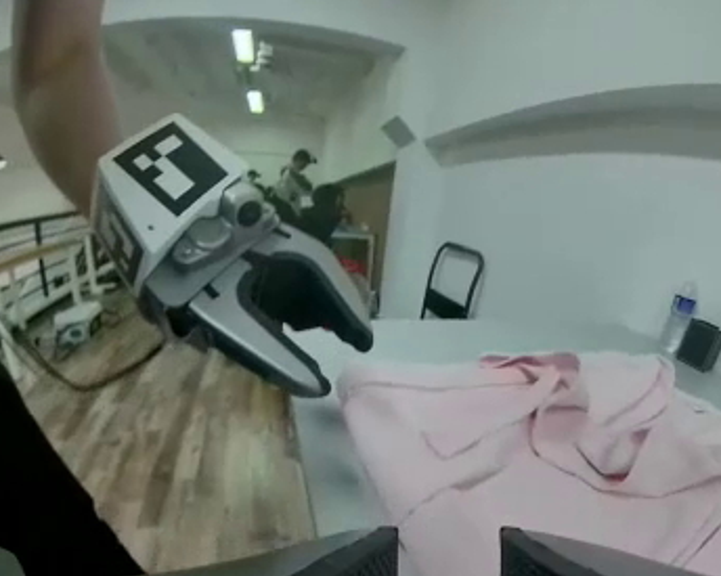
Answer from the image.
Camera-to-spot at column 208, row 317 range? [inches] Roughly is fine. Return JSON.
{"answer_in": 7}
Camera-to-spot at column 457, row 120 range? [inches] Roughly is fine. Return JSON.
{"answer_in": 64}
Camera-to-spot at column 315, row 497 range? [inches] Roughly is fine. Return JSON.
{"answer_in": 8}
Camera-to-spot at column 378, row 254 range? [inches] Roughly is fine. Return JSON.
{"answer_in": 134}
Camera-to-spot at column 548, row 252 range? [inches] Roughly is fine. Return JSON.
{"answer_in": 45}
